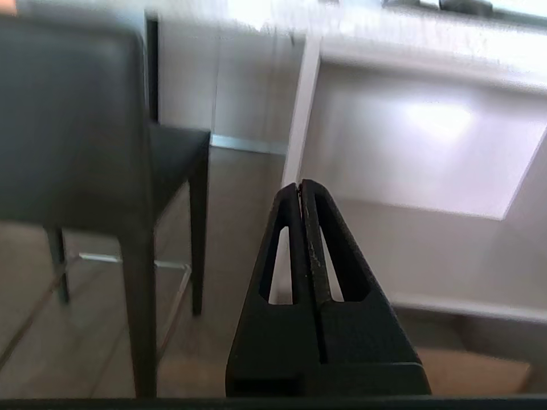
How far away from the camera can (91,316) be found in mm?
1037

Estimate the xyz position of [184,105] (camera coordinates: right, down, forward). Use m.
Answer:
(-0.546, -0.619, 2.267)

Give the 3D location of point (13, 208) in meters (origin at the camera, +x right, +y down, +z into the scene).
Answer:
(-0.341, 0.004, 0.476)

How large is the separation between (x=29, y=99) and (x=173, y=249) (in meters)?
1.030

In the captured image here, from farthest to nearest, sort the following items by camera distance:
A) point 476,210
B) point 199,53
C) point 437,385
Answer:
1. point 199,53
2. point 476,210
3. point 437,385

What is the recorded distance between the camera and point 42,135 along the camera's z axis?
0.428 m

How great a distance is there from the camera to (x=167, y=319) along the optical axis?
106.8 centimetres

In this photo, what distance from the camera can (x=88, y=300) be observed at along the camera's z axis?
3.565ft

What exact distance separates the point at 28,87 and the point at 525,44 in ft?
1.798

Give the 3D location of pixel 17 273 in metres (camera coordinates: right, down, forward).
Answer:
(-0.814, 0.217, 1.153)

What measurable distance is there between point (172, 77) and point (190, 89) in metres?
0.122

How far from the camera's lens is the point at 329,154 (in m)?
0.816

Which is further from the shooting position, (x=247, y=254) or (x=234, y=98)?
(x=234, y=98)

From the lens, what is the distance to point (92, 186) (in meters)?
0.458

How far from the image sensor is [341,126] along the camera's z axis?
78.4 cm

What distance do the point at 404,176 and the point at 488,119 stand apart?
202 millimetres

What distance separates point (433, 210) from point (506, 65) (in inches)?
18.88

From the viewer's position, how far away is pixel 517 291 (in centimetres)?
62.5

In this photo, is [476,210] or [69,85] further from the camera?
[476,210]

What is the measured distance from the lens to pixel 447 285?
61.3 cm

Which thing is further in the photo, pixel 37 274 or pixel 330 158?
pixel 37 274

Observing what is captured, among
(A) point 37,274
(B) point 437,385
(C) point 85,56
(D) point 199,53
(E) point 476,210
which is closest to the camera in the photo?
(C) point 85,56

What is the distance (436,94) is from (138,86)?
0.594 m
